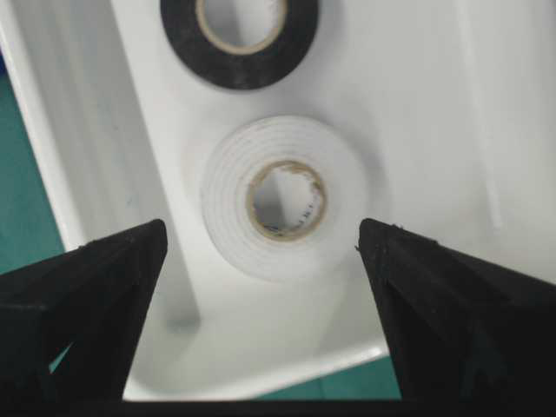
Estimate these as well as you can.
black roll position in the image: (x=239, y=38)
pixel of the white tape: (x=282, y=207)
lens-to-spot at (x=479, y=371) distance: 8.5 cm.
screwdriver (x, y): Not in this picture.
